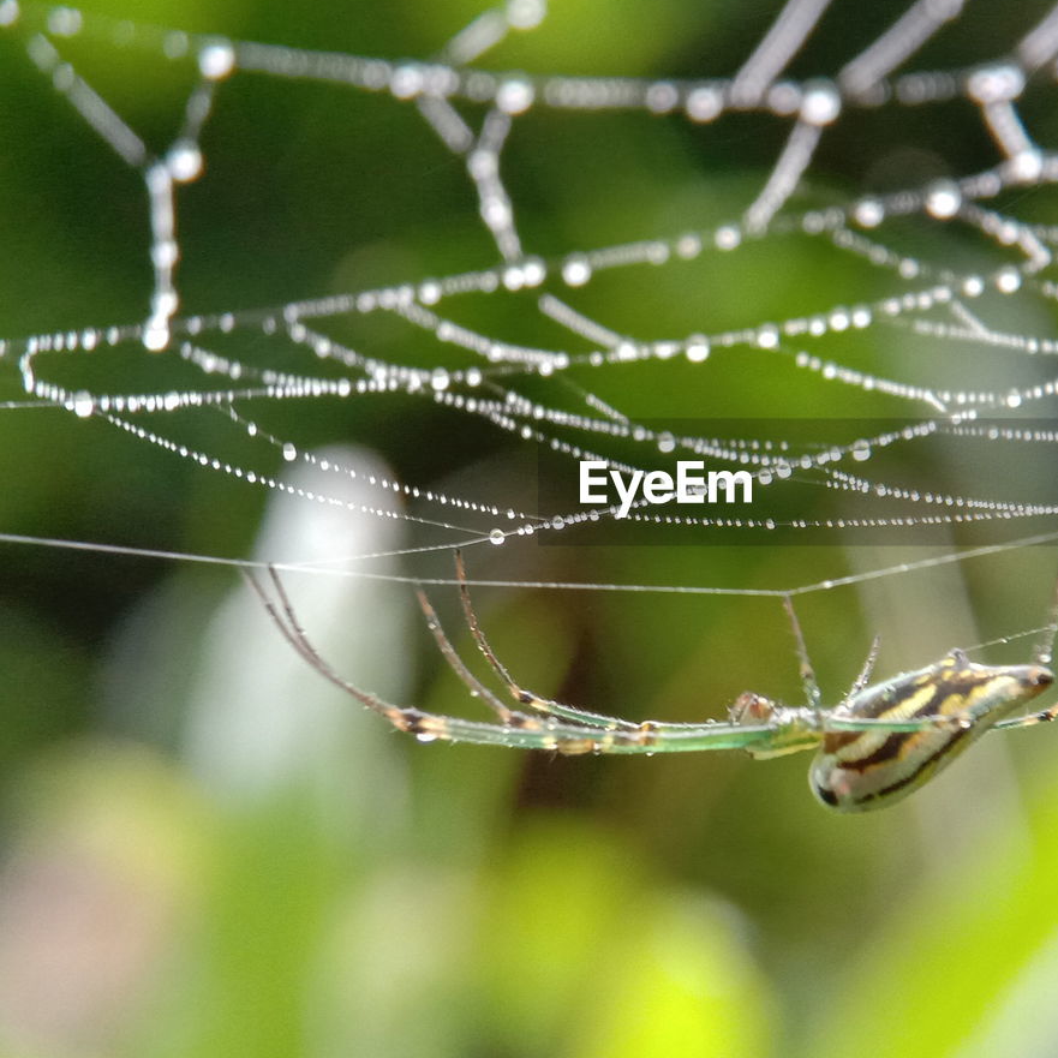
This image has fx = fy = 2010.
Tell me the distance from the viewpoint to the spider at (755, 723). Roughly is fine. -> Around 7 centimeters
